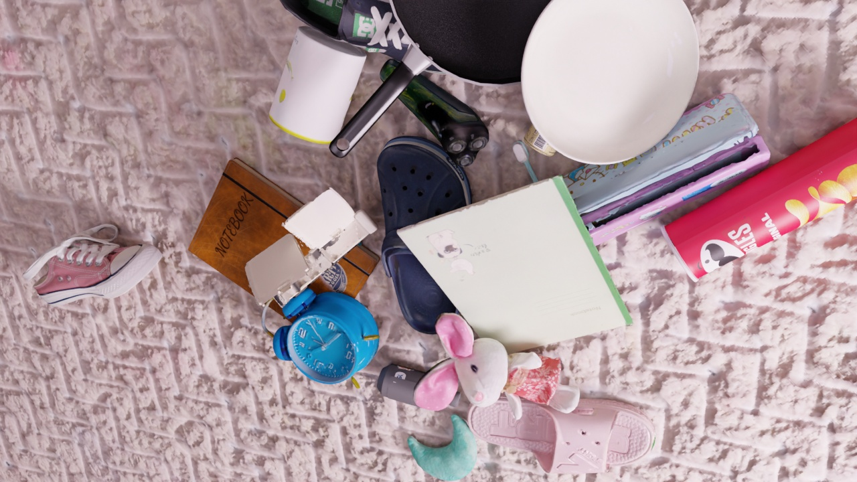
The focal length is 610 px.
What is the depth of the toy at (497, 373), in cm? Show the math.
Edge pixels: (434, 366), (574, 409)
Physical span ~ 17.8 cm
Span in the image = sqrt((574 - 434)**2 + (409 - 366)**2) = 146 px
Depth = focal length * physical span / span in the image = 610 * 17.8 / 146 = 74.4 cm
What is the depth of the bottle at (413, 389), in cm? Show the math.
Edge pixels: (378, 389), (458, 385)
Physical span ~ 10.8 cm
Span in the image = sqrt((458 - 378)**2 + (389 - 385)**2) = 80 px
Depth = focal length * physical span / span in the image = 610 * 10.8 / 80 = 82.3 cm
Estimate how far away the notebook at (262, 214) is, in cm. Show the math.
Edge pixels: (211, 196), (355, 297)
Physical span ~ 23.5 cm
Span in the image = sqrt((355 - 211)**2 + (297 - 196)**2) = 176 px
Depth = focal length * physical span / span in the image = 610 * 23.5 / 176 = 81.4 cm
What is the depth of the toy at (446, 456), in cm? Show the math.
Edge pixels: (418, 465), (474, 437)
Physical span ~ 8.8 cm
Span in the image = sqrt((474 - 418)**2 + (465 - 437)**2) = 63 px
Depth = focal length * physical span / span in the image = 610 * 8.8 / 63 = 85.2 cm
